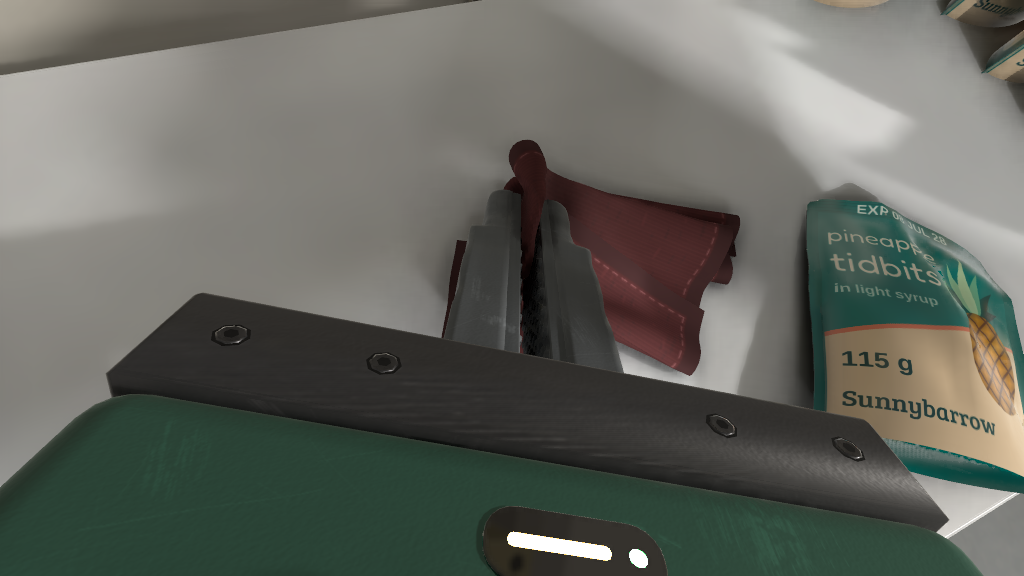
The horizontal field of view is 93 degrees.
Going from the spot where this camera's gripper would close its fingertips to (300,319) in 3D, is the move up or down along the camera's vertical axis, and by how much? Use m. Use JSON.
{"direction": "down", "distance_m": 0.028}

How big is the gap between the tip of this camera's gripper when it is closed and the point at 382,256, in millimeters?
58

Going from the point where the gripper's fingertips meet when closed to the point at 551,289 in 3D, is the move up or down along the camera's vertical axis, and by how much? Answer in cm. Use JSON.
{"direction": "down", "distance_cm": 2.4}

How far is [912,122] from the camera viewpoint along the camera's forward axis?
0.271 metres

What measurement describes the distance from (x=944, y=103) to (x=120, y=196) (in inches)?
16.25

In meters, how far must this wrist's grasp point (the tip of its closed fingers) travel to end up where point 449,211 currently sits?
0.039

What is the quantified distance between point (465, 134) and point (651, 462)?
187mm

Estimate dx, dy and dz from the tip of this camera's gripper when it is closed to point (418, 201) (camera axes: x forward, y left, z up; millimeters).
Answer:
(23, 43, 13)

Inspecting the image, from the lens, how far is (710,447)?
0.069 metres

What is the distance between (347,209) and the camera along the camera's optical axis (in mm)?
201

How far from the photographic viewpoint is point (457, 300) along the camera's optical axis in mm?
107

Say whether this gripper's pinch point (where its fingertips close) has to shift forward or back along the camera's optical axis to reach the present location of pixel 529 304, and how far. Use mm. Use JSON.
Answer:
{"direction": "back", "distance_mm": 46}

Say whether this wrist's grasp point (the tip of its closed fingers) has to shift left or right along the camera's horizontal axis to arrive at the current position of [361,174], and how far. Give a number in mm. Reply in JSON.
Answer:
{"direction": "left", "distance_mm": 67}

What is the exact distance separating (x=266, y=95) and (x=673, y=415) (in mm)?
216

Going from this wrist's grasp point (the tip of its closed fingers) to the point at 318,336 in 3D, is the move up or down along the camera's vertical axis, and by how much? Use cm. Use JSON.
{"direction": "down", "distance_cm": 3.1}

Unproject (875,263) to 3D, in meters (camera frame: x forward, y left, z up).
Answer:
(0.214, -0.158, 0.011)

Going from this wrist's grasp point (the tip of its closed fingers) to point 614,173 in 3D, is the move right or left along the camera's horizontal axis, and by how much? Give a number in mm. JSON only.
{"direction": "right", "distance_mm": 44}

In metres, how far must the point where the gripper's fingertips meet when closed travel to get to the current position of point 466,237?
0.031

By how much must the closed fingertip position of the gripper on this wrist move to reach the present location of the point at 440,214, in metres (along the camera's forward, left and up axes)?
(0.022, 0.034, 0.007)

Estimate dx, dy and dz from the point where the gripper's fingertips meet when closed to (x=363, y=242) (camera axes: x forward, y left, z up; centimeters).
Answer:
(1.3, 6.3, -0.5)
